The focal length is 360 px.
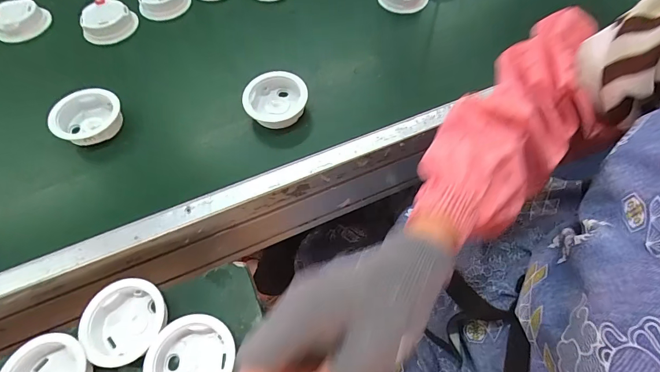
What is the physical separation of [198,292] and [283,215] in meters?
0.124

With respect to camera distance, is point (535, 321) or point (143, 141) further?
point (143, 141)

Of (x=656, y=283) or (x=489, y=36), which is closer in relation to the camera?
(x=656, y=283)

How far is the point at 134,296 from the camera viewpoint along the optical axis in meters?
0.358

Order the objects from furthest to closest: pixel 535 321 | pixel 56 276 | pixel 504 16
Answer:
pixel 504 16 > pixel 56 276 > pixel 535 321

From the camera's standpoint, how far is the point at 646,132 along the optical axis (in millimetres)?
226

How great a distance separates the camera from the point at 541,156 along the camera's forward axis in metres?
0.292

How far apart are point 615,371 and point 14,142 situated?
2.596 ft

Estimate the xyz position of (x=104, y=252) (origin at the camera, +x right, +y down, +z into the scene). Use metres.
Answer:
(-0.211, 0.063, 0.352)

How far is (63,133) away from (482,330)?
19.27 inches

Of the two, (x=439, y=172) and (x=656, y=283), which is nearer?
(x=656, y=283)

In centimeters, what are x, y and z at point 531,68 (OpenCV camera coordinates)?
(16.4, -9.5, 28.9)

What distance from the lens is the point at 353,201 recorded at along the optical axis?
477 millimetres

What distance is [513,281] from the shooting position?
1.172ft

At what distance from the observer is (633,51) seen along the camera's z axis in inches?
9.42

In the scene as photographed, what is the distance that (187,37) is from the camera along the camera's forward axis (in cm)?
55.1

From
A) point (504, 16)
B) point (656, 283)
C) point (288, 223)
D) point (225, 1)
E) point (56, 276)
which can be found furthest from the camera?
point (504, 16)

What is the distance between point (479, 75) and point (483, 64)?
0.086ft

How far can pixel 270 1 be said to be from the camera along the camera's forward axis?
548mm

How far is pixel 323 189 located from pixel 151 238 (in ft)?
0.595

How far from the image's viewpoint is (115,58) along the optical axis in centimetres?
58.8

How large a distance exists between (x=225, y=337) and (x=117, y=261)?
0.135 m

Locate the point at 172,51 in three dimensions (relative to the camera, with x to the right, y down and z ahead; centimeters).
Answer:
(-24.2, -20.7, 57.7)
